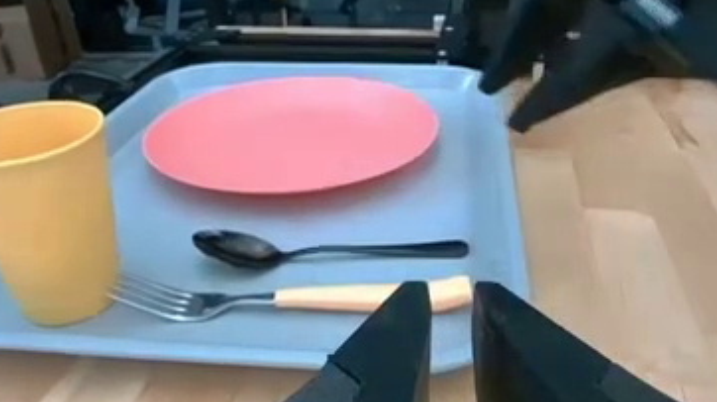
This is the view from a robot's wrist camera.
Please report the distance between the fingertips and the fork. [cm] No need to be exact. Answer in a sentence.
Answer: The Euclidean distance from the gripper fingertips to the fork is 30 cm.
Robot self-check: advance 20 cm in gripper direction; still short of the yellow-orange cup seen at x=10, y=139? Reply YES or NO.
Answer: YES.
What side-to-side motion aligns the claw with the yellow-orange cup seen at x=10, y=139? [cm] No need to be exact. Answer in a sentence.
Answer: The side-to-side move that centers the gripper on the yellow-orange cup seen at x=10, y=139 is 22 cm left.
how far left-right is the dark spoon relative to the hand
[cm] No need to be exact. Answer in a sentence.
Answer: Centering the tool tip on the dark spoon calls for a sideways translation of 11 cm left.
How far ahead, along the approach direction, is the dark spoon from the gripper fingers? [cm] No need to be exact. Answer in a sentence.
Answer: Along the gripper's pointing direction, the dark spoon lies ahead of the fingertips by 27 cm.
